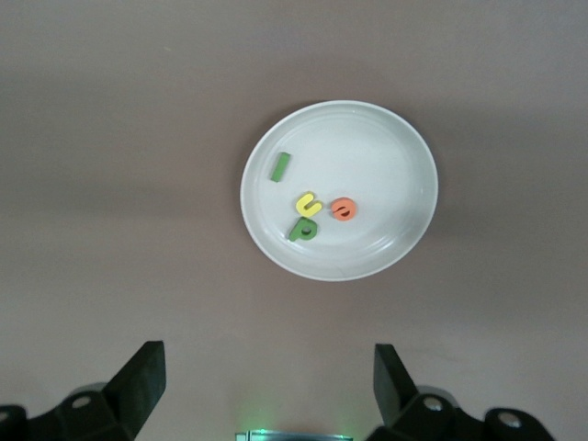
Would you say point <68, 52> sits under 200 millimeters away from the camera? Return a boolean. False
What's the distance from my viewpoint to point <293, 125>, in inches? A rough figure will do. Looks like 13 inches.
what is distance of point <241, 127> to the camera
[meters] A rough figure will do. It's about 0.35 meters away.
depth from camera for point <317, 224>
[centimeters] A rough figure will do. Roughly 39 centimeters.
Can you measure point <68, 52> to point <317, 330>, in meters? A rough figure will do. Looks like 0.41 meters.
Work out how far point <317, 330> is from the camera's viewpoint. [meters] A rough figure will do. It's roughly 0.47 meters from the lens.
